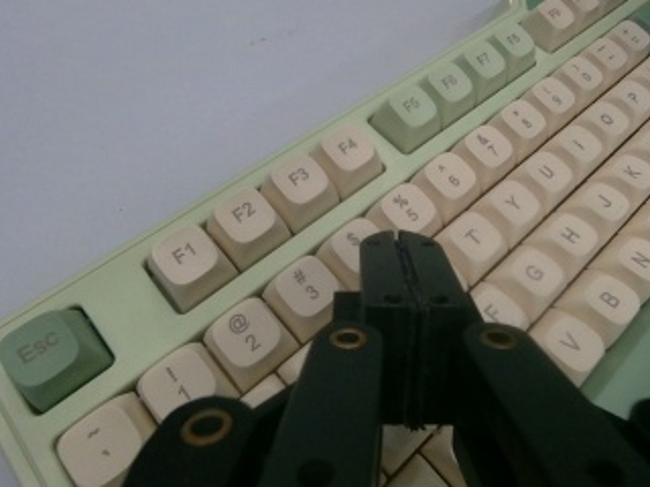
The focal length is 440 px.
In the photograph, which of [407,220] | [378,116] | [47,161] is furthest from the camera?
[47,161]

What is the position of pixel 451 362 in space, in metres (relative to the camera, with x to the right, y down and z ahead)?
(0.021, 0.020, 0.073)

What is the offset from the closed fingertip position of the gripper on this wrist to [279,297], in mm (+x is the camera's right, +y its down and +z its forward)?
(-28, 6, 1)

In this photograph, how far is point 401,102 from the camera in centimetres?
14.4

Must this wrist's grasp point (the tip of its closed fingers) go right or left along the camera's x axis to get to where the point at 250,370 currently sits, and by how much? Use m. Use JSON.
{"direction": "left", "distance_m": 0.034}

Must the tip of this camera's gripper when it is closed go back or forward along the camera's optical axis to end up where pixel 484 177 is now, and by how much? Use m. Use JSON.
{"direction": "forward", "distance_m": 0.026}

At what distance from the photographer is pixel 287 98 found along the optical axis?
0.662ft

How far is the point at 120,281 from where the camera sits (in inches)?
4.81

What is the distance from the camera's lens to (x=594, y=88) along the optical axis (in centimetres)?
15.8

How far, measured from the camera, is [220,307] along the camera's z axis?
119 mm

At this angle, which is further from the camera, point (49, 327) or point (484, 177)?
point (484, 177)

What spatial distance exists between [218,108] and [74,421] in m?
0.139

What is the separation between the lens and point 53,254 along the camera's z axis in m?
0.161

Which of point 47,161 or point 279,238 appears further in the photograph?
point 47,161

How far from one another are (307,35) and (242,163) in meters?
0.089

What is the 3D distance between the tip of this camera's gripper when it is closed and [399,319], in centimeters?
3.8

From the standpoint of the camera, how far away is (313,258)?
119 millimetres

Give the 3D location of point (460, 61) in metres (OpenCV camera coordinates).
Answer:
(0.049, -0.066, 0.158)

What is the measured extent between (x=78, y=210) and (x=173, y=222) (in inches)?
2.48

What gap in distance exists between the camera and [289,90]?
0.204m

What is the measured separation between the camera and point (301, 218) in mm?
129

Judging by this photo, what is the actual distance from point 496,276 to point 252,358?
0.230ft

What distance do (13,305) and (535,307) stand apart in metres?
0.165

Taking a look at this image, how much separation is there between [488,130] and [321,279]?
77 mm

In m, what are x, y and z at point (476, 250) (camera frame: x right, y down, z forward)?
(0.044, 0.002, 0.125)

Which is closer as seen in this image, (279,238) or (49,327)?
(49,327)

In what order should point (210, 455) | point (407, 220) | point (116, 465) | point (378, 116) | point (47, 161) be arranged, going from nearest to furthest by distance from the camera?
point (210, 455) < point (116, 465) < point (407, 220) < point (378, 116) < point (47, 161)
